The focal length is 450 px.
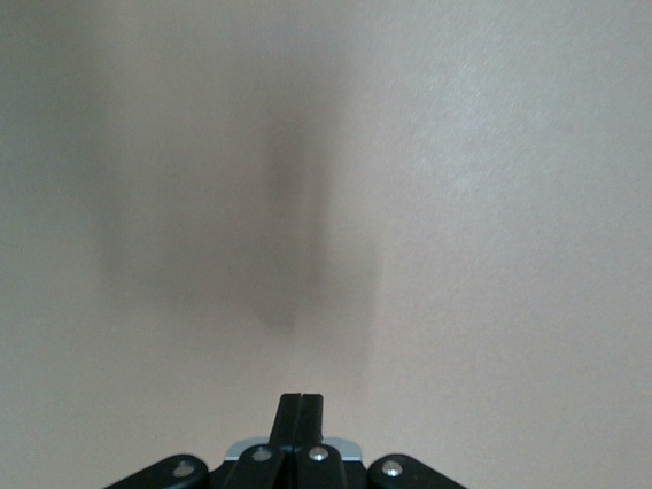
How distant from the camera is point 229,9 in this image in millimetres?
181

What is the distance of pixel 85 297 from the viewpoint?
21.8 centimetres

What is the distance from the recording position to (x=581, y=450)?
226 mm

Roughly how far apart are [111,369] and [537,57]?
0.246 metres

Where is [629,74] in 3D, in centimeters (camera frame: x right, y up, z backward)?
(12.3, 6.9, -17.9)

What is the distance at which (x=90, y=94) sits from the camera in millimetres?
193

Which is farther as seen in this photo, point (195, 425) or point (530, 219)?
point (195, 425)

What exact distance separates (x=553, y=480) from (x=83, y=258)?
0.872 ft

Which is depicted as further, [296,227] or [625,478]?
[625,478]

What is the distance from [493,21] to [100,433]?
0.907 ft

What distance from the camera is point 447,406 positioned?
22.3 cm

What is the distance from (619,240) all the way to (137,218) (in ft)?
0.719

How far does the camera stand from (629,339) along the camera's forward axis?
208mm

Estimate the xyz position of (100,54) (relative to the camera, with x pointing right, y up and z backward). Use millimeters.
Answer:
(-95, 80, -189)

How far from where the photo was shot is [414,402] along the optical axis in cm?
22.4

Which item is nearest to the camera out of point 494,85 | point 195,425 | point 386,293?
point 494,85

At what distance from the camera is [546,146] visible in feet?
0.617

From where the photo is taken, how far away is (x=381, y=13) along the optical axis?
17.8 cm

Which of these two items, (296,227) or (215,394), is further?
(215,394)

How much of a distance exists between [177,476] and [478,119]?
16.8 cm

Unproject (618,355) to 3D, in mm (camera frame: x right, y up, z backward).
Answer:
(141, -53, -211)

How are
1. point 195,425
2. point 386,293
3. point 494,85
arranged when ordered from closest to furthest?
point 494,85 < point 386,293 < point 195,425
